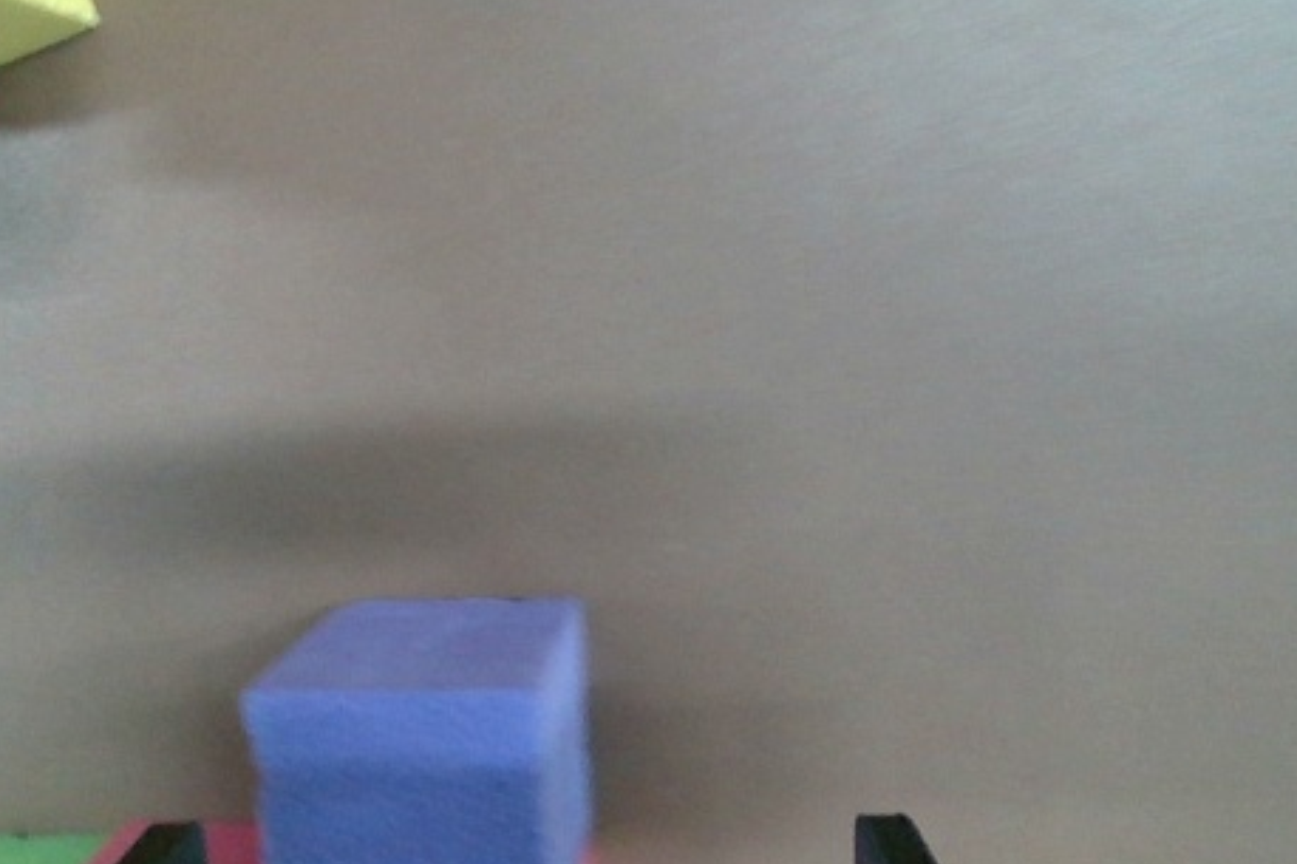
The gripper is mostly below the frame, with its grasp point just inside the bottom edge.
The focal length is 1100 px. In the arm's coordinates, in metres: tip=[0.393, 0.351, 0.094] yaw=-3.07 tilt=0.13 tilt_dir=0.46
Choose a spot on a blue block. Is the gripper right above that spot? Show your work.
Blue block: at (420, 726)
Spot straight below the gripper: (607, 614)
Offset right in the picture ~ -0.028 m
Offset up in the picture ~ -0.002 m
Picture right, in the arm's axes = (cos(yaw), sin(yaw)) = (cos(-3.07), sin(-3.07)) = (-0.997, -0.072)
Picture up, in the arm's axes = (-sin(yaw), cos(yaw)) = (0.072, -0.997)
Move = offset right * picture right + offset up * picture up = -0.028 * (-0.997, -0.072) + (-0.002) * (0.072, -0.997) = (0.028, 0.004) m
Goal = tip + move = (0.393, 0.351) + (0.028, 0.004) = (0.421, 0.355) m
Length of the move = sqrt(0.028**2 + 0.004**2) = 0.028 m
Lined up (within 0.02 m)? 0.028 >= 0.02, so no
